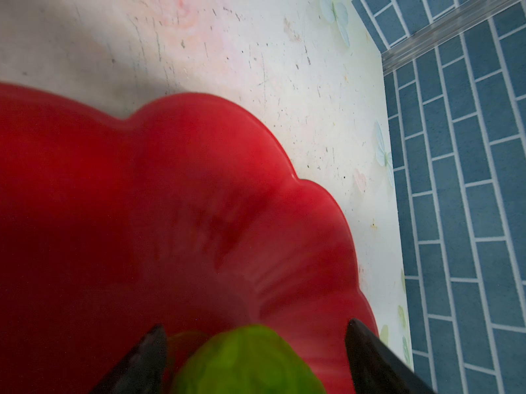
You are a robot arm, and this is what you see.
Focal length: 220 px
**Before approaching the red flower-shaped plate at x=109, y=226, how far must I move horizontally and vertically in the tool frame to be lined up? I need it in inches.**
2.3 in left / 1.6 in up.

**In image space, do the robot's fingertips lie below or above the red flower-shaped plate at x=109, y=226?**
Below.

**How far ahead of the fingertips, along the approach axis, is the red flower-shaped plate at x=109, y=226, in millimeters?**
17 mm.

